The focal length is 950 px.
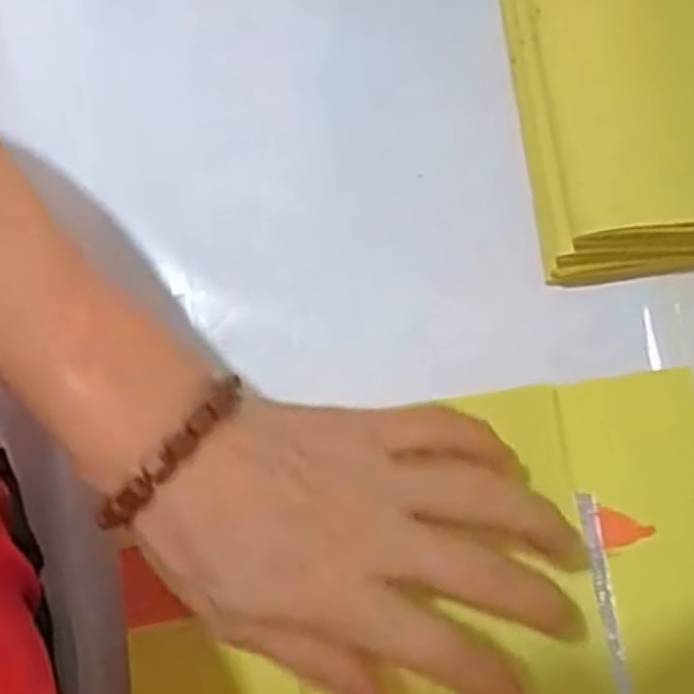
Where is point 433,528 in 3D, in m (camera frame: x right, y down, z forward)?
(0.026, 0.055, 0.294)

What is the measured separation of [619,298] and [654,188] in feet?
0.223

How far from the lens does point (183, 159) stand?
0.435 m

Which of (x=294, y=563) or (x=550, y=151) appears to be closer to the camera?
(x=294, y=563)

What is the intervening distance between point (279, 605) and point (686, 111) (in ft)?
0.852

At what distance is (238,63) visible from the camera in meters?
0.440

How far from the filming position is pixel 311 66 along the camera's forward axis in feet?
1.427

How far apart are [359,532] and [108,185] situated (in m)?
0.224

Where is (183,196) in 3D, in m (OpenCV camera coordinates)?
(-0.075, -0.069, 0.433)

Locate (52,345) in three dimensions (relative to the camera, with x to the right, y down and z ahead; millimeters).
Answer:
(-89, -1, 286)

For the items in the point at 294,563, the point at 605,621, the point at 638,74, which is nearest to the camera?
the point at 294,563

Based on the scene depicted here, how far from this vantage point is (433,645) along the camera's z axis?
291 mm

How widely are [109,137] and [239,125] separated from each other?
0.199 ft

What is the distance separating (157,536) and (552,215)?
208 millimetres

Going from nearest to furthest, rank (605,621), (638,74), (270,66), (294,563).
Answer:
(294,563) → (605,621) → (638,74) → (270,66)

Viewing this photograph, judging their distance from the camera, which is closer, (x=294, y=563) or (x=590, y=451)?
(x=294, y=563)

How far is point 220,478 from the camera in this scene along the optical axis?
0.289 m

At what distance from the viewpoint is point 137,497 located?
0.284 metres

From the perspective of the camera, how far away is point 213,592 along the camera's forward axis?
29.0cm

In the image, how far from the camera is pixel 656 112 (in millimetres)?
392

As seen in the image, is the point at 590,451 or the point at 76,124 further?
the point at 76,124

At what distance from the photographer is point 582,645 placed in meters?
0.353

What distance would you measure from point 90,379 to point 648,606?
222 mm
